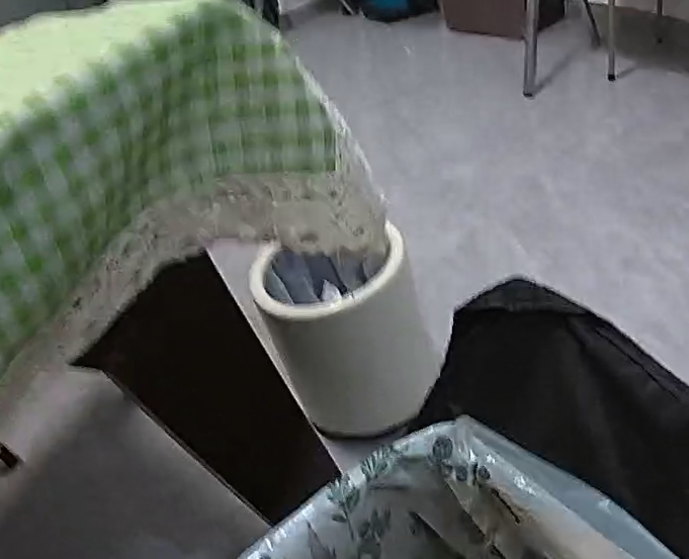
**Point <576, 556> is how far from the camera? (Unit: mm) A rough figure will do. Digits only.**
217

**closest to cam between point <394, 278> and point <330, 75>?**
point <394, 278>

**Distance of point <320, 52> from the lens? (Unit: mm) A rough figure will do. Digits only.**
2355

